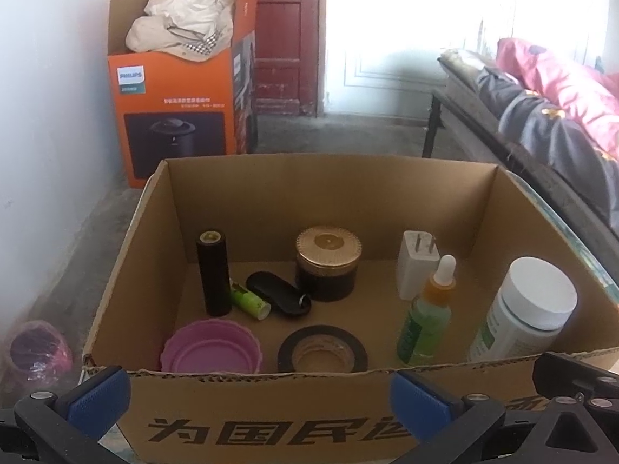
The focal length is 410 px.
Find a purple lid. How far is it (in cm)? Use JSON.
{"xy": [211, 345], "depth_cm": 29.2}
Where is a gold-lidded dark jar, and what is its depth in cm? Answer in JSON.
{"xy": [329, 253], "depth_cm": 32.3}
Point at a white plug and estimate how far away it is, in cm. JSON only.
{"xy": [419, 255], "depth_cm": 31.4}
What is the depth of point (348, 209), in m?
0.35
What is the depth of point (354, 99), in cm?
187.6
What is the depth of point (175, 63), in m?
1.09
